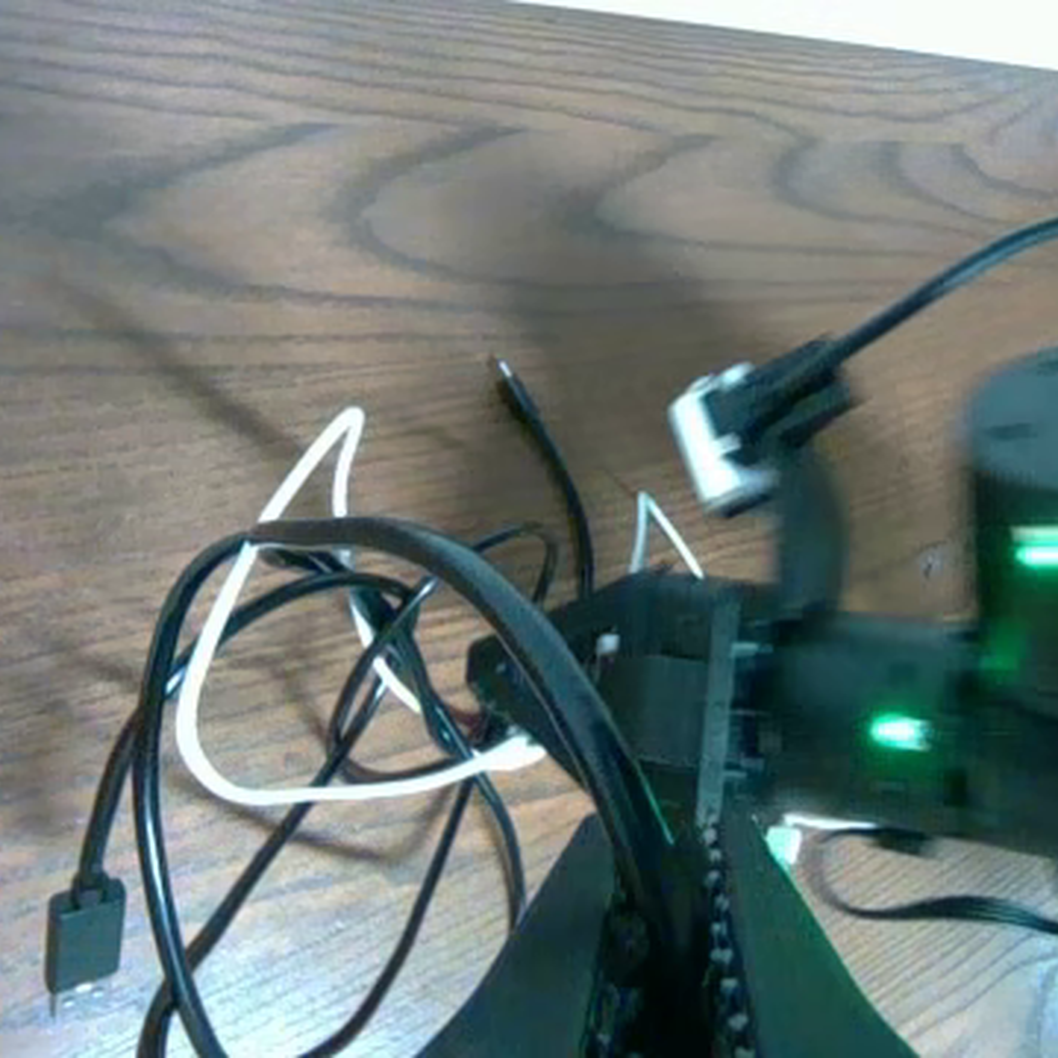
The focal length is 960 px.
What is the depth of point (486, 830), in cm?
35.0
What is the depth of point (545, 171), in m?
0.424
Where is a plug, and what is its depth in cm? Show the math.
Position in the image: (83, 909)
Endpoints: (80, 982), (88, 879)
Size in the image = √((88 − 80)² + (982 − 879)²) = 103 px
Actual size ≈ 2.9 cm
Distance from the camera = focal length × actual size ÷ size in the image = 960 × 2.9 ÷ 103 = 27.0 cm
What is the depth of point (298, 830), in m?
0.315
